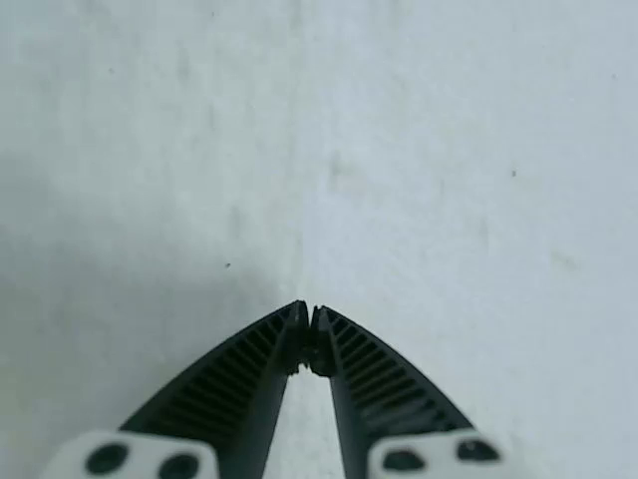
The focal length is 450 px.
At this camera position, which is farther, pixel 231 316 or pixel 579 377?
pixel 579 377

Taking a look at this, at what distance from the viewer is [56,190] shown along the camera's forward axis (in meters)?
0.122

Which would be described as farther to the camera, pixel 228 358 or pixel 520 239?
pixel 520 239

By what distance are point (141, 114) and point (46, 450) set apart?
9.5 cm

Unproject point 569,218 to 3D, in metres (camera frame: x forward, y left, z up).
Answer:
(0.191, -0.101, 0.009)

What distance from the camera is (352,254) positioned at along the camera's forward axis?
0.153 metres

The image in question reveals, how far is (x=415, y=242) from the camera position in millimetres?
163

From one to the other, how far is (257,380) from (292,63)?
0.334ft

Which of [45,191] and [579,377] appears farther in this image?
[579,377]

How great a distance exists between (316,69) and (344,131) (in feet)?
0.073

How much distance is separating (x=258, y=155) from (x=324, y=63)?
40mm

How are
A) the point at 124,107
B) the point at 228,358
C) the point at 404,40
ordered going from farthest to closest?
the point at 404,40
the point at 124,107
the point at 228,358

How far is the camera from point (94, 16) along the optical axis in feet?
0.415

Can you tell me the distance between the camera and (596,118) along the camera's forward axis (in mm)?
198

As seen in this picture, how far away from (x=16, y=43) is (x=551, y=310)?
0.669 feet

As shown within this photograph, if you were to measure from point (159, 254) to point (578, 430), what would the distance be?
181 millimetres

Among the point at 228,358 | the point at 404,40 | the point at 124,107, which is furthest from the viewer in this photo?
the point at 404,40

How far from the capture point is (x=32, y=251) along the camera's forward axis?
0.119 meters

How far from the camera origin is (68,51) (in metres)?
0.124

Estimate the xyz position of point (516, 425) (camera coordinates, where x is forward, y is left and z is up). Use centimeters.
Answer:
(17.7, -7.3, -7.3)

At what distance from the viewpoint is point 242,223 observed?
0.460 feet

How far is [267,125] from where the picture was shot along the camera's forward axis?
144 mm

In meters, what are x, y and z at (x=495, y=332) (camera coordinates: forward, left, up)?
(0.175, -0.064, -0.036)
